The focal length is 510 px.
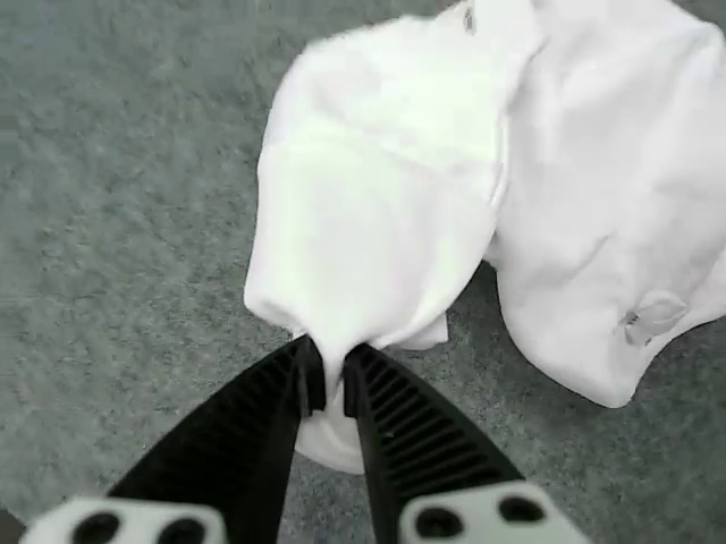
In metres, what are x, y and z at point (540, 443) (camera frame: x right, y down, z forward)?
(0.096, 0.089, 0.259)

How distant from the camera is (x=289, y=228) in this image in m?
0.145

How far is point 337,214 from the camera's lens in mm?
147

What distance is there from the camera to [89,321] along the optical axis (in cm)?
27.5

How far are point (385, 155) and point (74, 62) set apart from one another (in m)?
0.197

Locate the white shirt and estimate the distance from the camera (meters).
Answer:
(386, 193), 0.150 meters

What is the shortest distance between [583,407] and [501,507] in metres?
0.205

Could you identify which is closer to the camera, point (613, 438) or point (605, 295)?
point (605, 295)

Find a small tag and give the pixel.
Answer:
(655, 314)

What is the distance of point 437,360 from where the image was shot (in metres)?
0.261

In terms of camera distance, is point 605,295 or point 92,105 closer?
point 605,295

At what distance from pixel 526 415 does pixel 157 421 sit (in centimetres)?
19.3

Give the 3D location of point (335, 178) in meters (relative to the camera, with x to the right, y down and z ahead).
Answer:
(-0.004, -0.026, 0.150)

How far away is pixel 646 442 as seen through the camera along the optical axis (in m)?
0.254

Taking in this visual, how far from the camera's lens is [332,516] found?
0.897 feet

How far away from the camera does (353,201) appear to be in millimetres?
148

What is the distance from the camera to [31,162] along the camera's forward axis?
10.59 inches

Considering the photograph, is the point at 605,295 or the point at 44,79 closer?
the point at 605,295

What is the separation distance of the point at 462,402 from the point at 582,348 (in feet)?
0.295
